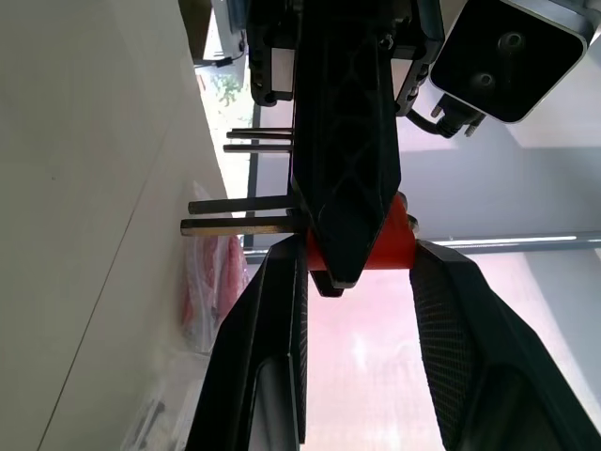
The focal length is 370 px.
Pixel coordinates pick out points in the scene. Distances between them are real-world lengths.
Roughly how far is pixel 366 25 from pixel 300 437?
0.308 ft

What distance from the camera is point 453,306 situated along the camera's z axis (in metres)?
0.07

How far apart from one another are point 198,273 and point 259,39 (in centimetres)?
37.2

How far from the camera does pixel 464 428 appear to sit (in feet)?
0.21

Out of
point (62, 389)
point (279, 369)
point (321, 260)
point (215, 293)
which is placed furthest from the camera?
point (215, 293)

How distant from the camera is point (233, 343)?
0.211ft

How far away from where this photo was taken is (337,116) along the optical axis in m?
0.09

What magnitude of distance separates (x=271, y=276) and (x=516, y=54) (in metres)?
0.12

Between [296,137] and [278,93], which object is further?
[278,93]

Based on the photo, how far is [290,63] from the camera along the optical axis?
0.11m

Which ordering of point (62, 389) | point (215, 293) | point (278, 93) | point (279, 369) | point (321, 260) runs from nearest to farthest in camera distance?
point (279, 369), point (321, 260), point (278, 93), point (62, 389), point (215, 293)

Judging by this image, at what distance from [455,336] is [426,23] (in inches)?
3.66

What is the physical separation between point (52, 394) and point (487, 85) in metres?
0.31

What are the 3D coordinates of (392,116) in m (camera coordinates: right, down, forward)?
(0.023, -0.026, 0.088)

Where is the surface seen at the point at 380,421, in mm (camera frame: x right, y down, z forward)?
(154, 355, 671)

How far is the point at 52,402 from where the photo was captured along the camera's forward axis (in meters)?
0.24

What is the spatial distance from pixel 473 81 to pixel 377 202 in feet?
0.31

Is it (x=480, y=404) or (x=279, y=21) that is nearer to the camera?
(x=480, y=404)

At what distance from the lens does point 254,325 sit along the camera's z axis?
6.6 cm

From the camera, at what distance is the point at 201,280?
43.8 centimetres

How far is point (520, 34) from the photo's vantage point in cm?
12.6

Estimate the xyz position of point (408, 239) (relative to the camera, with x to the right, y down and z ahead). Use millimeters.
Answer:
(27, 3, 89)

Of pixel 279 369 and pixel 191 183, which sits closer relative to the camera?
pixel 279 369
